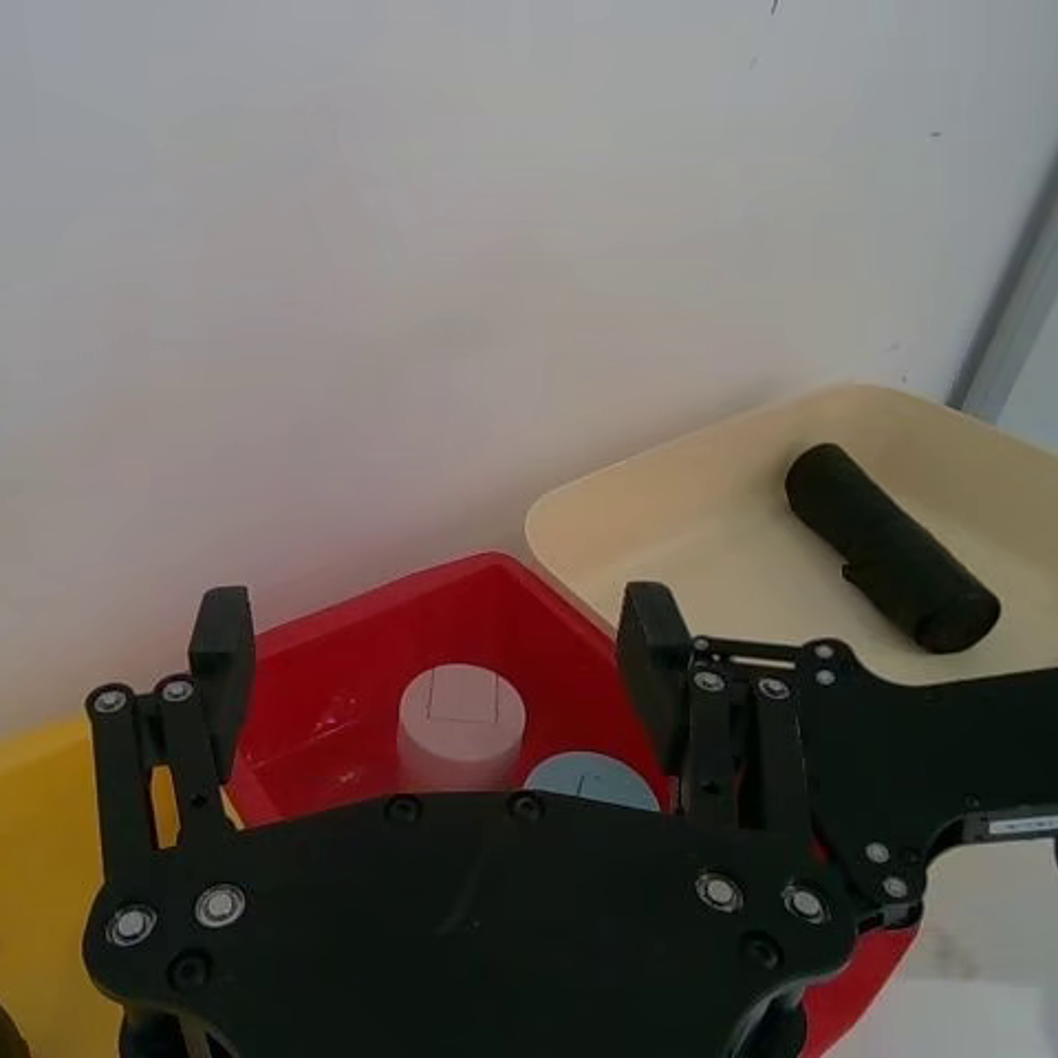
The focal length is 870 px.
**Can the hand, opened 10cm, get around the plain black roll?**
Yes

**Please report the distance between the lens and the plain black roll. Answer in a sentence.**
That's 52.8cm.

